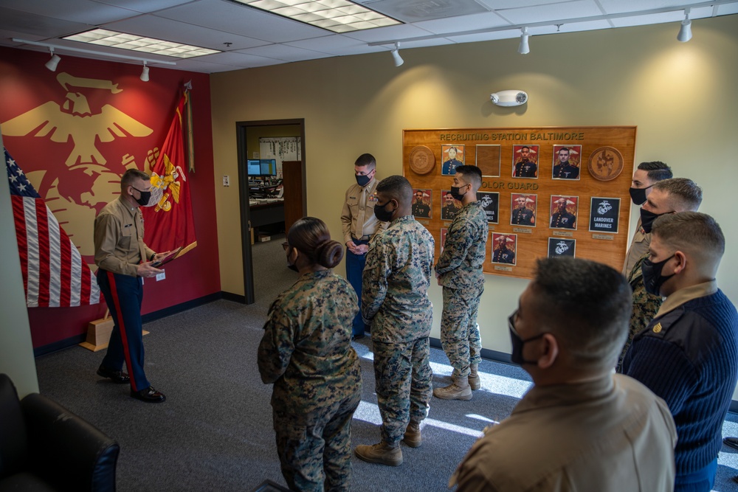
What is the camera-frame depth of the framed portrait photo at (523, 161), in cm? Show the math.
Opposite edges: (526, 144), (526, 178)
Physical span parallel to the image plane ≈ 26.9 cm
Apparent span = 178 - 144 = 34 px
Focal length ≈ 480 px
Depth = focal length · physical span / apparent span = 480 · 26.9 / 34 = 379.8 cm
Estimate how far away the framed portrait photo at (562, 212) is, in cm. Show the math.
Opposite edges: (564, 195), (564, 229)
Physical span parallel to the image plane ≈ 27.1 cm
Apparent span = 229 - 195 = 34 px
Depth = focal length · physical span / apparent span = 480 · 27.1 / 34 = 382.6 cm
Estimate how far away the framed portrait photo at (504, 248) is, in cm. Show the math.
Opposite edges: (504, 233), (504, 264)
Physical span parallel to the image plane ≈ 26.7 cm
Apparent span = 264 - 233 = 31 px
Depth = focal length · physical span / apparent span = 480 · 26.7 / 31 = 413.4 cm
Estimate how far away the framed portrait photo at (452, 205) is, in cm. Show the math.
Opposite edges: (449, 190), (449, 220)
Physical span parallel to the image plane ≈ 26.8 cm
Apparent span = 220 - 190 = 30 px
Depth = focal length · physical span / apparent span = 480 · 26.8 / 30 = 428.8 cm
